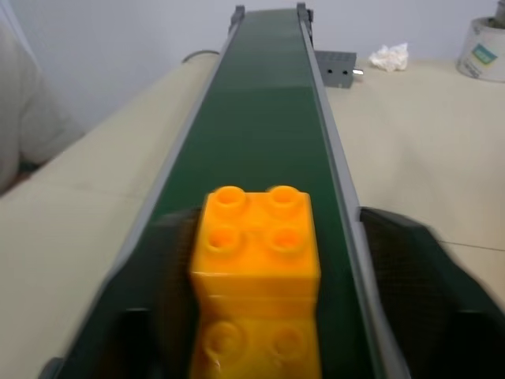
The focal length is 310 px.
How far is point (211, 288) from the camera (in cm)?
8.0
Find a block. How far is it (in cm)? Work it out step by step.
Position in the image: (256, 261)
Opposite edges: (192, 282), (319, 282)
Apparent span = 319 - 192 = 127 px
Actual span ~ 3.2 cm
Depth = focal length * actual span / apparent span = 310 * 3.2 / 127 = 7.8 cm
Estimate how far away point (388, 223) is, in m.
0.087
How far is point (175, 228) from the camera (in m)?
0.084
